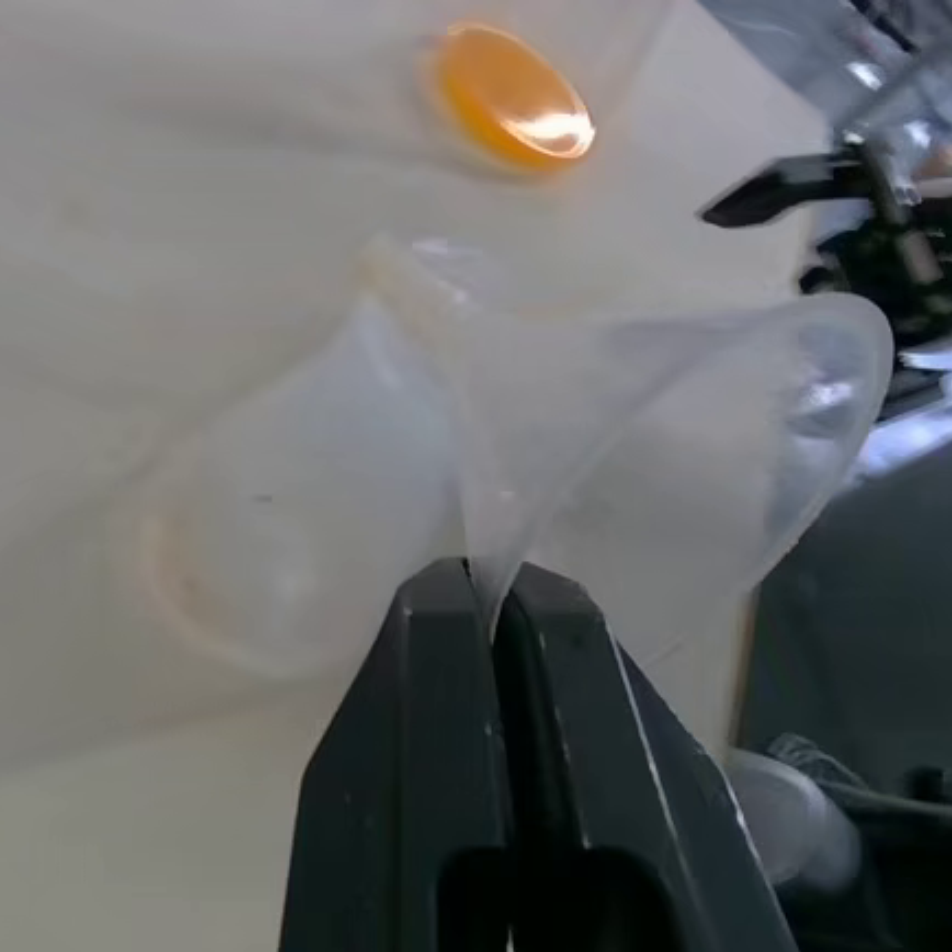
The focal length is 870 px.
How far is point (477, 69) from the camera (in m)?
0.442
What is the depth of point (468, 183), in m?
0.407
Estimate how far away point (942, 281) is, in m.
0.346
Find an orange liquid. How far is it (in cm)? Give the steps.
Pixel: (516, 108)
Opposite edges: (440, 39), (574, 159)
Size in the image = sqrt((574 - 440)^2 + (159 - 39)^2) = 180 px
True size ≈ 9.3 cm
Distance = focal length * true size / size in the image = 870 * 9.3 / 180 = 45.0 cm
